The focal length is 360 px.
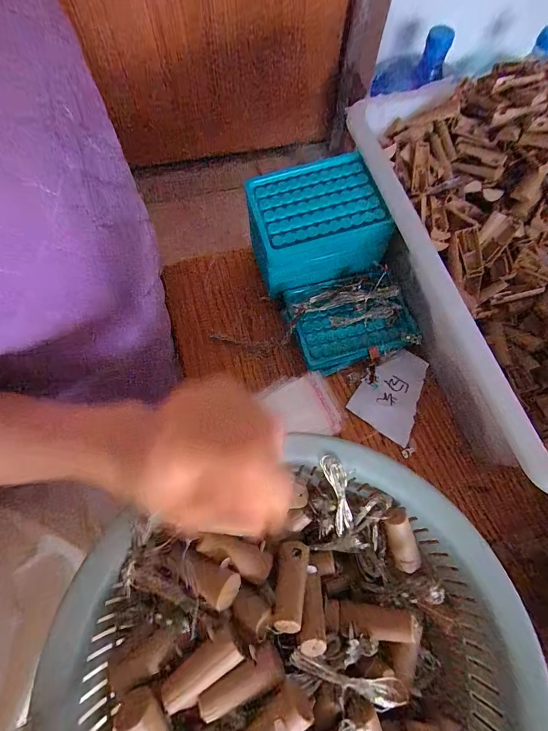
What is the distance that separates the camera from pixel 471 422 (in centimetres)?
35.1

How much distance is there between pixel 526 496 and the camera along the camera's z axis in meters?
0.326

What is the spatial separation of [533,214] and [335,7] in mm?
833

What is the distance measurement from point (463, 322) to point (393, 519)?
214 millimetres

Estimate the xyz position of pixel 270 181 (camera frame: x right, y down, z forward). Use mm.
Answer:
(-3, -187, 363)

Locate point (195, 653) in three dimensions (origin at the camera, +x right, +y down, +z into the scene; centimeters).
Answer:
(-4.7, 17.4, 21.6)

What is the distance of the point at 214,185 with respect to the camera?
0.980m

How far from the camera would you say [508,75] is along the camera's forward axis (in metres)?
0.355

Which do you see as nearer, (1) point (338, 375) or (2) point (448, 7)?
(1) point (338, 375)

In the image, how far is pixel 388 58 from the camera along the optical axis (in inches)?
33.27

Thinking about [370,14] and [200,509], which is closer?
[200,509]

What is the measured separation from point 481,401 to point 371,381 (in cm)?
10.6

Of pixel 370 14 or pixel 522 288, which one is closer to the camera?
pixel 522 288

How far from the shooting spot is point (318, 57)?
3.195 ft

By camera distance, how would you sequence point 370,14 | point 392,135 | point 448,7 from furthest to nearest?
point 370,14 → point 448,7 → point 392,135

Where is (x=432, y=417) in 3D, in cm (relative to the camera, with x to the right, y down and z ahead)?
(16.4, 5.4, 37.1)

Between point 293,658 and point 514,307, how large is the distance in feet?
1.183

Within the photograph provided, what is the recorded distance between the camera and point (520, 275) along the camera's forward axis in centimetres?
36.0

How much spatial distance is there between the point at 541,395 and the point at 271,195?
0.329 meters

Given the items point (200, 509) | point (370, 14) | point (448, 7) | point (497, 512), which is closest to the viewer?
point (200, 509)

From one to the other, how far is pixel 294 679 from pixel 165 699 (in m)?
0.076

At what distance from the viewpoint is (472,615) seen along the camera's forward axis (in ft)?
0.797

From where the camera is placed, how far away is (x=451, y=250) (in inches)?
14.37
